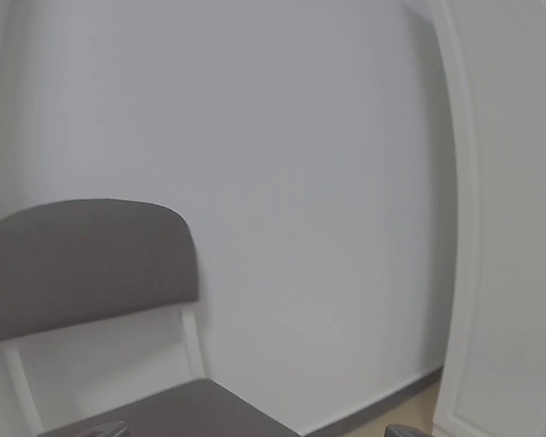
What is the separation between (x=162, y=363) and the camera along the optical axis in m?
0.527

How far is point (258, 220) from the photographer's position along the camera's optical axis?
2.173ft

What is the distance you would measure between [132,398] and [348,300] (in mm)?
630

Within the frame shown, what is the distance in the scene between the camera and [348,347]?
78.7cm

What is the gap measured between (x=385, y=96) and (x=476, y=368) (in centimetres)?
86.0

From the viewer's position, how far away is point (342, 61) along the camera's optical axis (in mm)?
808

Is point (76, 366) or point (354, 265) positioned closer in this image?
point (76, 366)

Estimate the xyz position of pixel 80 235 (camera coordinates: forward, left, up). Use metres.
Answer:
(0.399, 0.309, -0.015)

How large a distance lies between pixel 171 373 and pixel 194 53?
2.384 feet

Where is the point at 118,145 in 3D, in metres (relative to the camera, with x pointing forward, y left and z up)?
(0.529, 0.304, 0.159)

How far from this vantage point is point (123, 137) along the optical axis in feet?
1.749

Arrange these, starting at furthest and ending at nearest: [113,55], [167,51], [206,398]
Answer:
[167,51] → [113,55] → [206,398]

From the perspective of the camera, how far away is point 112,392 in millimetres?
467

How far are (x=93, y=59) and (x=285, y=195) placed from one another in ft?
1.726

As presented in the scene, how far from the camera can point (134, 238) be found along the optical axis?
46.0 cm

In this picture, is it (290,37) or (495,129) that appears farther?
(290,37)

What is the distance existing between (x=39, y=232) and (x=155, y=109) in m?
0.338

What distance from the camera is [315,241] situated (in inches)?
29.02

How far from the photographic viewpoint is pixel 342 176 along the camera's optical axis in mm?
786

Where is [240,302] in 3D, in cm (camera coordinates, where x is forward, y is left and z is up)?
(63.3, 7.5, -19.4)

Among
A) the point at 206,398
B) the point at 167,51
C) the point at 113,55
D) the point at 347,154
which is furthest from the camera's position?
the point at 347,154

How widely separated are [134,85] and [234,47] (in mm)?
256

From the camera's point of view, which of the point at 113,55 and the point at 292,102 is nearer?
the point at 113,55
